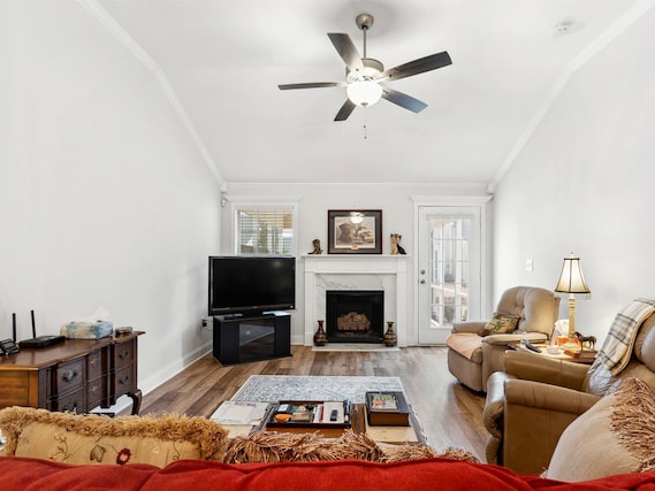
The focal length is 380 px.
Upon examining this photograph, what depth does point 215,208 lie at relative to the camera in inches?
211

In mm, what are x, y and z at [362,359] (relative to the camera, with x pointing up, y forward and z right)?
(-1416, 4697, 435)

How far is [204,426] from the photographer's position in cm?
75

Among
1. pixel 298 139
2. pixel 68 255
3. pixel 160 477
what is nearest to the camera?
pixel 160 477

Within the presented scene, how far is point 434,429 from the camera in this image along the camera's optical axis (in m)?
2.77

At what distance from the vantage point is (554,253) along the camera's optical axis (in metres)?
3.76

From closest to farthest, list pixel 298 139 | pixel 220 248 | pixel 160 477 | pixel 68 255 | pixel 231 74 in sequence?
pixel 160 477 < pixel 68 255 < pixel 231 74 < pixel 298 139 < pixel 220 248

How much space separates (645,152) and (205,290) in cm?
467

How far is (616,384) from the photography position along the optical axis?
1896 mm

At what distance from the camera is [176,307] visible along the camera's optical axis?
4165 millimetres

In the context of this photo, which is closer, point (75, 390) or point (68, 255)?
point (75, 390)

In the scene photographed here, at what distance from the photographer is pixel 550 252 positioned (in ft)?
12.6

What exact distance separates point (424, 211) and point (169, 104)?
3.49 meters

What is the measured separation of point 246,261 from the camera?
15.5 ft

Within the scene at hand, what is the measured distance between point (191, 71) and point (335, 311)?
3478 millimetres

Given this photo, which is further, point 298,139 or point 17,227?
point 298,139

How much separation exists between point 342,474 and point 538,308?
137 inches

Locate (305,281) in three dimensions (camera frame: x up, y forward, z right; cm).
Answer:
(-51, 544, -31)

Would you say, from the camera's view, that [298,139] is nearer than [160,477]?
No

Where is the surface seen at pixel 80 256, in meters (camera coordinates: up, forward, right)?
(-0.08, 2.77, -1.76)

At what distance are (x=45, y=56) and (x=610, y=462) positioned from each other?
3.35 meters

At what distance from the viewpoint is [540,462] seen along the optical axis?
6.22 ft

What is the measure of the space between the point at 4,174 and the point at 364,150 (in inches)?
140
